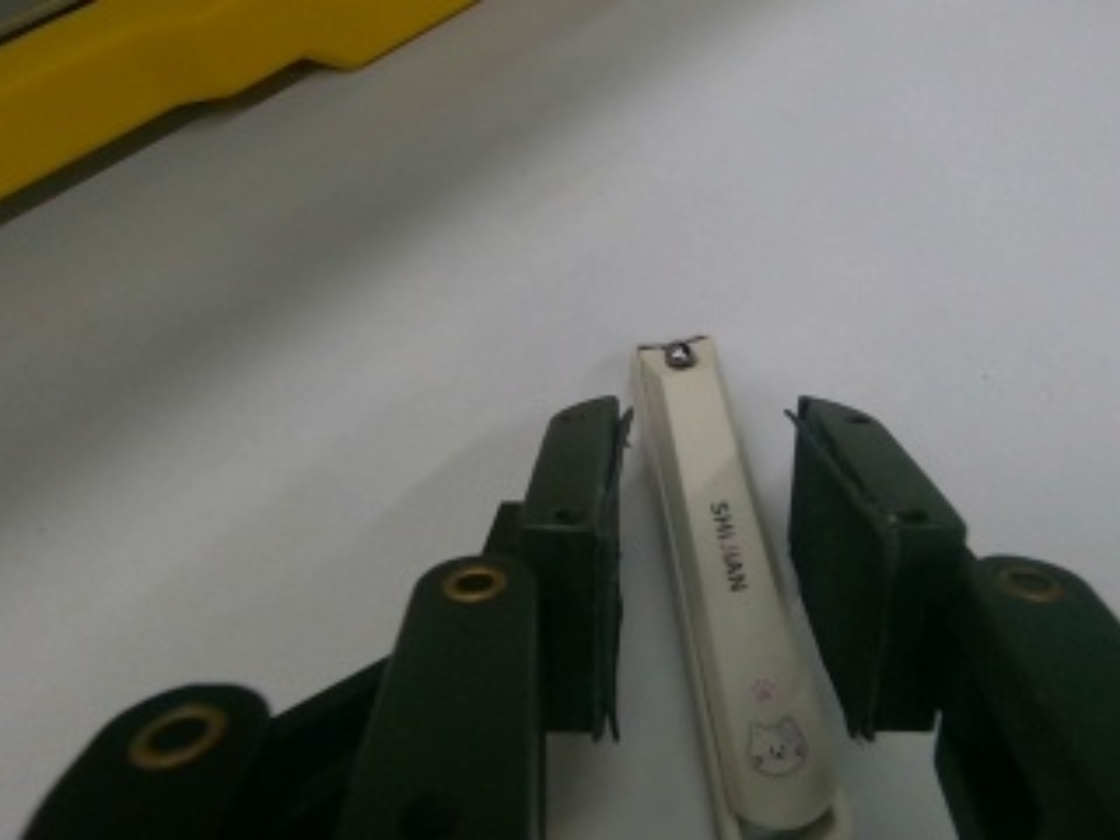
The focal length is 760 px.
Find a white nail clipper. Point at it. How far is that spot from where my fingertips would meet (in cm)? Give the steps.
Where the fingertips would meet: pixel (695, 470), depth ≈ 11.4 cm
White nail clipper: pixel (729, 596), depth ≈ 9.6 cm
Ahead = object depth - fingertip depth = 9.6 - 11.4 = -1.8 cm
Right of the fingertips ≈ 0.3 cm
Down from the fingertips ≈ 1.5 cm
Straight-line distance = √(ahead² + right² + down²) = √((-1.8)² + 0.3² + 1.5²) = 2.4 cm
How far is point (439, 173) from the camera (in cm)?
14.2
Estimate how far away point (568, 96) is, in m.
0.150
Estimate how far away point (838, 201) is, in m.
0.139
